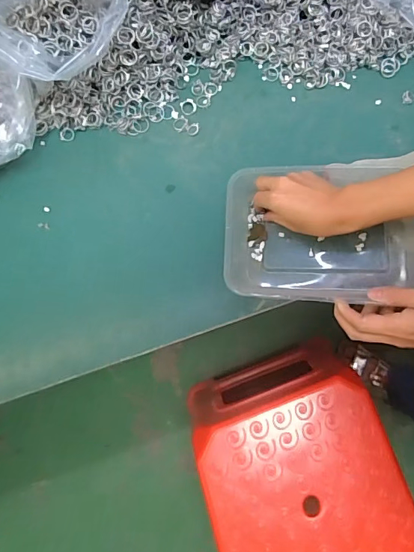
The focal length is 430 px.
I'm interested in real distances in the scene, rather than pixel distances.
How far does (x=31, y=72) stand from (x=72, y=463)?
1.00 meters

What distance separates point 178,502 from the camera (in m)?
1.19

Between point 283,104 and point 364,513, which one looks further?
point 364,513

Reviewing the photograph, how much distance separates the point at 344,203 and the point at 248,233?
5.41 inches

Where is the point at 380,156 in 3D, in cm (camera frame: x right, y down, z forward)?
(22.9, -16.1, 51.7)

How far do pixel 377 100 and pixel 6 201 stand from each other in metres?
0.52

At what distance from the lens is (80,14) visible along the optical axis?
493 mm

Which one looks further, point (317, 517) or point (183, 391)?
point (183, 391)

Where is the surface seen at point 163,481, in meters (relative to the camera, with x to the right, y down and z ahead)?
(-0.090, 0.455, 1.195)

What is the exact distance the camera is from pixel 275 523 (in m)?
0.71

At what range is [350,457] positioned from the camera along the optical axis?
0.71m

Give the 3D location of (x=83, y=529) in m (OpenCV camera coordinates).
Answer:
(-0.269, 0.540, 1.195)

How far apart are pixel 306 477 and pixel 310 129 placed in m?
0.51

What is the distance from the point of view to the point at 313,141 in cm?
53.7

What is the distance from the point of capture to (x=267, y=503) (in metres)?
0.71

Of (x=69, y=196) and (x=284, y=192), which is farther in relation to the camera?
(x=69, y=196)

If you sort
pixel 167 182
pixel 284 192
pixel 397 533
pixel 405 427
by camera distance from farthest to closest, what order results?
pixel 405 427 > pixel 397 533 > pixel 167 182 > pixel 284 192

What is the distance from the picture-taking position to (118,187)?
55.9 centimetres

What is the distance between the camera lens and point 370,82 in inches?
21.48

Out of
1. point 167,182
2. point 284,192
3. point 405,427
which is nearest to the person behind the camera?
point 284,192

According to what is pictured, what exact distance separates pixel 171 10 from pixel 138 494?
1.09 metres

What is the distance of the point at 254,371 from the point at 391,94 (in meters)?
0.70

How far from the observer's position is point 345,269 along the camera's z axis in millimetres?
493
